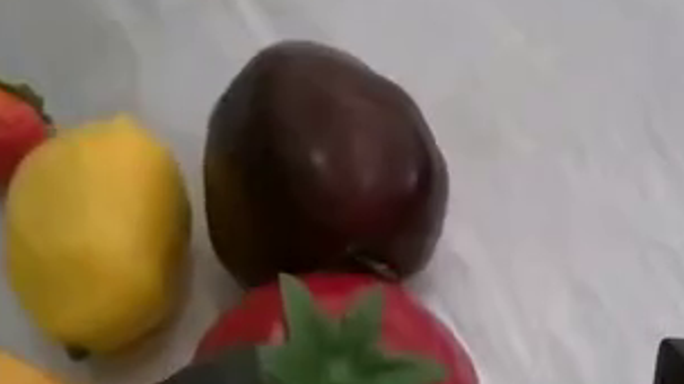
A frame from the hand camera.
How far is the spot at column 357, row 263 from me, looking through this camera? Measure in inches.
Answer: 7.8 in
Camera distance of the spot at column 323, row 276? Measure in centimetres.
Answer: 18.6 cm
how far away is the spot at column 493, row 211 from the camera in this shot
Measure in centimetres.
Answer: 25.0 cm
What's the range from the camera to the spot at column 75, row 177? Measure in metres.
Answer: 0.207 m
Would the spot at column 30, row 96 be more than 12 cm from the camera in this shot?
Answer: yep
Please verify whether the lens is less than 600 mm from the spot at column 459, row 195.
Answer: yep
